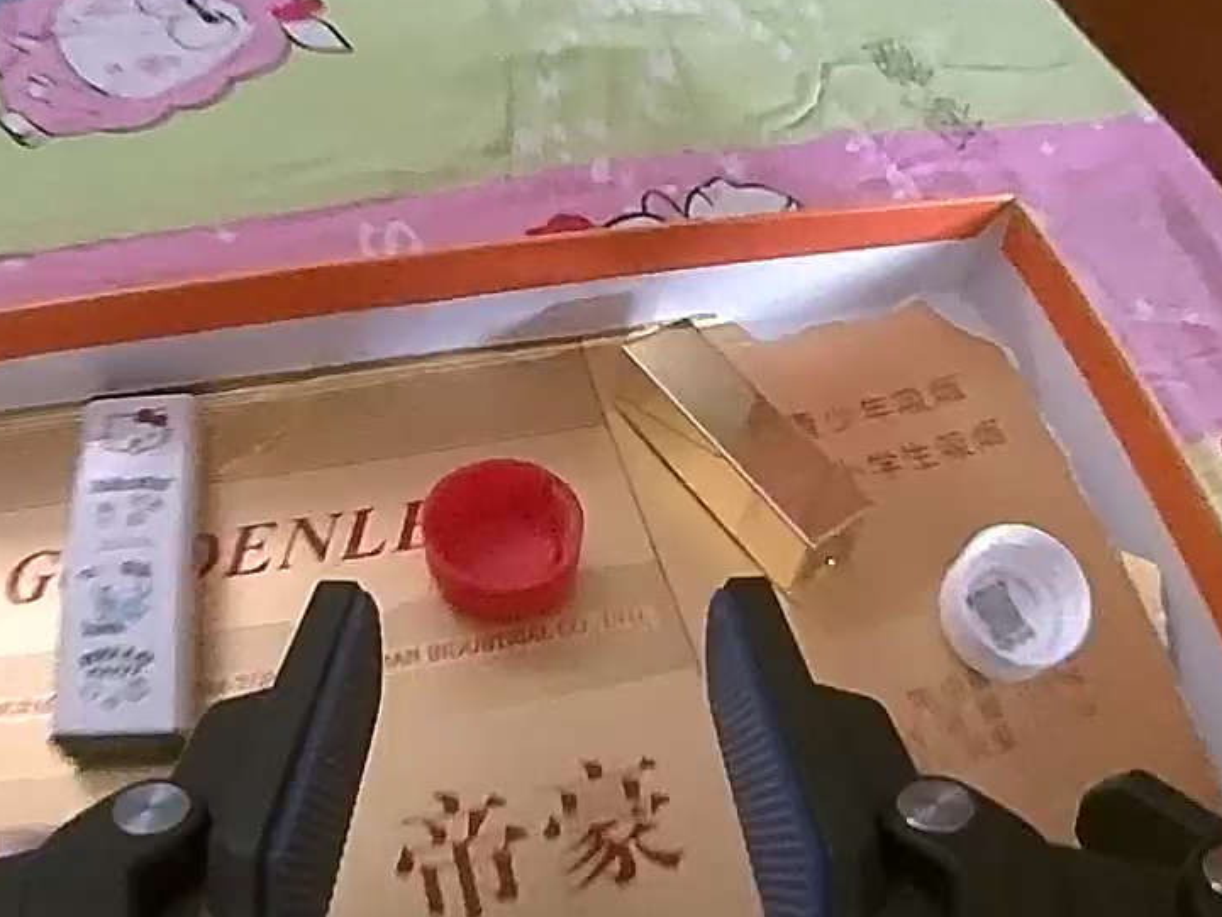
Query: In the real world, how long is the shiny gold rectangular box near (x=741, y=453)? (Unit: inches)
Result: Approximately 2.5 inches.
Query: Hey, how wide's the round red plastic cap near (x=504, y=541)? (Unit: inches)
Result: roughly 1.2 inches
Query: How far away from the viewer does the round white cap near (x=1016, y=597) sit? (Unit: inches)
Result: The depth is 7.4 inches.
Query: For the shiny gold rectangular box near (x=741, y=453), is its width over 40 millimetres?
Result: no
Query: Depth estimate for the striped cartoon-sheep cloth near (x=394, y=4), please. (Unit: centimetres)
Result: 33.2 centimetres from the camera.
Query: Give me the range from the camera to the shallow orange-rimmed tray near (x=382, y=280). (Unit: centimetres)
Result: 21.3 centimetres, roughly.
